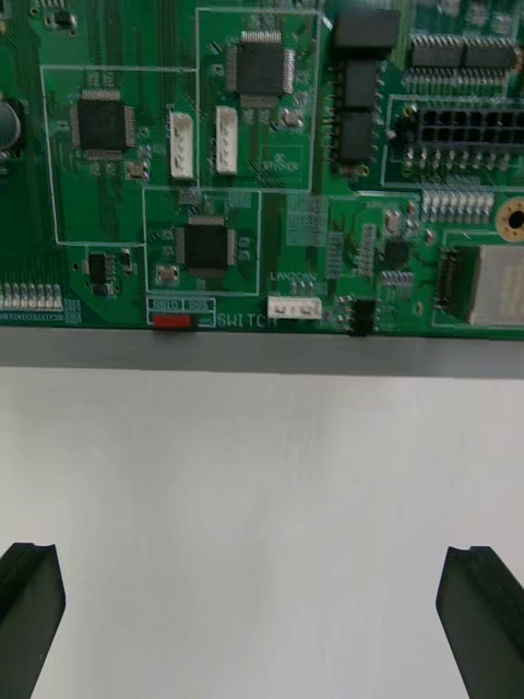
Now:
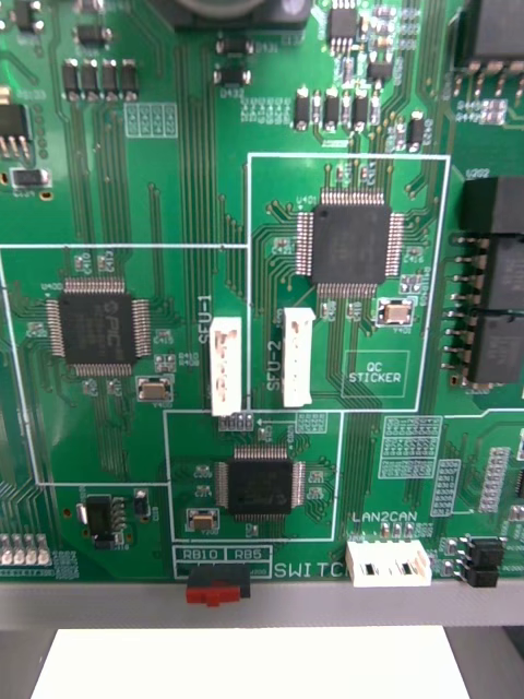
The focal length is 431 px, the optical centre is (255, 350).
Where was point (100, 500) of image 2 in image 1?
[98, 256]
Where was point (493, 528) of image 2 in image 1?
[371, 290]
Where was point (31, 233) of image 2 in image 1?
[62, 57]
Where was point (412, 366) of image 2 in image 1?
[304, 158]
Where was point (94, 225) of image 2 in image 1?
[101, 53]
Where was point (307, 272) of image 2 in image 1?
[234, 88]
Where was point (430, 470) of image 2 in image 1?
[322, 240]
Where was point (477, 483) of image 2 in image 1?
[356, 252]
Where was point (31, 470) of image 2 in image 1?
[53, 232]
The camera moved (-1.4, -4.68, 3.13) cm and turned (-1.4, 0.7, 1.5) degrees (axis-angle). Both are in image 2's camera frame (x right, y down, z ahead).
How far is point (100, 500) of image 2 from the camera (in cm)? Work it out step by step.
In image 1: (98, 256)
Lens distortion: small
Without the rotation = (98, 256) rotated by (1.4, -0.7, -1.5) degrees = (89, 249)
Disparity in y = 249 − 500 = -251 px
Pixels from centre = 249 − 350 = -101 px
Depth = (focal length × move down − pixels from centre × move ahead) ÷ disparity = (431 × (-4.68) − (-101) × 3.13) ÷ (-251) = (-2017.08 − (-316.13)) ÷ (-251) = -1700.95 ÷ (-251) = 6.8 cm
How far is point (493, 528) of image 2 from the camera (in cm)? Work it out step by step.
In image 1: (371, 290)
Lens distortion: small
Without the rotation = (371, 290) rotated by (1.4, -0.7, -1.5) degrees = (364, 276)
Disparity in y = 276 − 528 = -252 px
Pixels from centre = 276 − 350 = -74 px
Depth = (focal length × move down − pixels from centre × move ahead) ÷ disparity = (431 × (-4.68) − (-74) × 3.13) ÷ (-252) = (-2017.08 − (-231.62)) ÷ (-252) = -1785.46 ÷ (-252) = 7.1 cm
